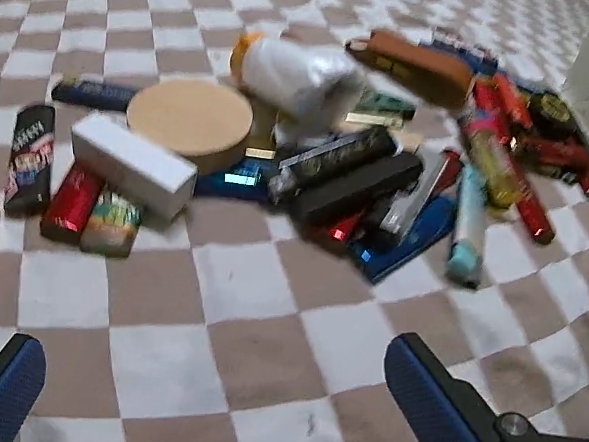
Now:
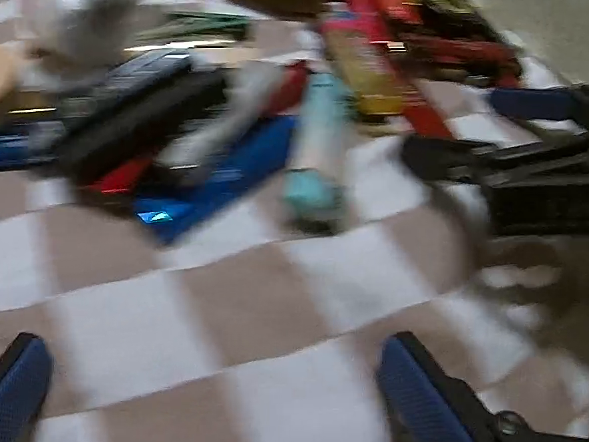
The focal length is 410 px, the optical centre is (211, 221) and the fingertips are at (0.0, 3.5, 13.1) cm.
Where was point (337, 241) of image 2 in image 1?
[477, 295]
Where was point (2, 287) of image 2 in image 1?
[253, 300]
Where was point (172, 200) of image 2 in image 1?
[376, 251]
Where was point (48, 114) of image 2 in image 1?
[270, 158]
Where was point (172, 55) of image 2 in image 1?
[380, 136]
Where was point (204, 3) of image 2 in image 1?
[370, 77]
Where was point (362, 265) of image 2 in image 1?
[491, 314]
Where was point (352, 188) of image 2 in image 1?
[486, 258]
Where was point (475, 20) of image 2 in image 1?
[572, 126]
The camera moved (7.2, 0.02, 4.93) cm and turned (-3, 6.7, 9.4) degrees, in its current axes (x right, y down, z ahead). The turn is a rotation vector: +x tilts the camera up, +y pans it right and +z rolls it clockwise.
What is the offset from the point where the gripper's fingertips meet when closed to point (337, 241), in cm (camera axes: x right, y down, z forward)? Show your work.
Match in image 1: (477, 295)
Lens distortion: too large to triangulate
Estimated depth ≈ 14.1 cm
Right of the camera ≈ 4.5 cm
Down from the camera ≈ 0.7 cm
From the fingertips = (right, down, depth) - fingertips = (4.5, 0.7, 14.1) - (0.0, 3.5, 13.1) = (4.5, -2.8, 1.0) cm
Would closing now pinch that exact spot? no
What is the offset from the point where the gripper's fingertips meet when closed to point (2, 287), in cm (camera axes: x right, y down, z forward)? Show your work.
Match in image 1: (253, 300)
Lens distortion: too large to triangulate
Estimated depth ≈ 12.3 cm
Right of the camera ≈ -7.0 cm
Down from the camera ≈ 2.2 cm
From the fingertips = (right, down, depth) - fingertips = (-7.0, 2.2, 12.3) - (0.0, 3.5, 13.1) = (-7.0, -1.3, -0.8) cm
Would closing now pinch that exact spot? no
